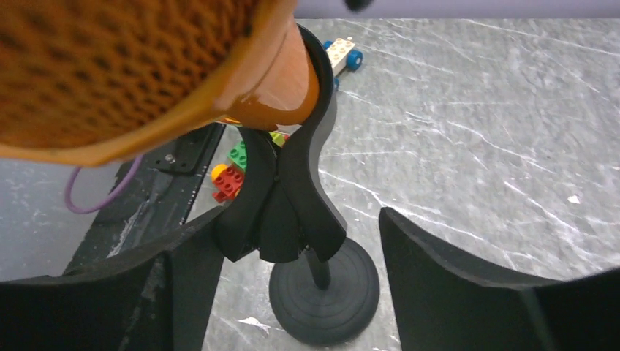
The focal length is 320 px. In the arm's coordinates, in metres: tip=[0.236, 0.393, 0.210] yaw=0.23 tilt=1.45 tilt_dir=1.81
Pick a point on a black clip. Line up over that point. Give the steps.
Black clip: at (289, 211)
Going straight down, the gripper lands at: (303, 213)
Offset right in the picture ≈ -0.005 m
Offset up in the picture ≈ -0.004 m
Picture right, in the arm's axes = (cos(yaw), sin(yaw)) = (cos(0.23), sin(0.23)) = (0.974, 0.228)
Picture up, in the arm's axes = (-sin(yaw), cos(yaw)) = (-0.228, 0.974)
Move = offset right × picture right + offset up × picture up = -0.005 × (0.974, 0.228) + (-0.004) × (-0.228, 0.974) = (-0.004, -0.005) m
Goal = tip + move = (0.236, 0.393) + (-0.004, -0.005) = (0.232, 0.388) m
Length of the move = √((-0.004)² + (-0.005)²) = 0.006 m
Lined up to begin with (within 0.02 m)? 0.006 < 0.02, so yes
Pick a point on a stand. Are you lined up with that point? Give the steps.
Stand: at (324, 295)
Going straight down, the gripper lands at: (303, 213)
Offset right in the picture ≈ -0.009 m (as if seen from straight overhead; perspective puts the point's pixel right of the landing spot)
Offset up in the picture ≈ 0.003 m
Picture right, in the arm's axes = (cos(yaw), sin(yaw)) = (cos(0.23), sin(0.23)) = (0.974, 0.228)
Picture up, in the arm's axes = (-sin(yaw), cos(yaw)) = (-0.228, 0.974)
Move = offset right × picture right + offset up × picture up = -0.009 × (0.974, 0.228) + 0.003 × (-0.228, 0.974) = (-0.009, 0.001) m
Goal = tip + move = (0.236, 0.393) + (-0.009, 0.001) = (0.227, 0.394) m
Length of the move = √((-0.009)² + 0.001²) = 0.009 m
Lined up (within 0.02 m)? 0.009 < 0.02, so yes
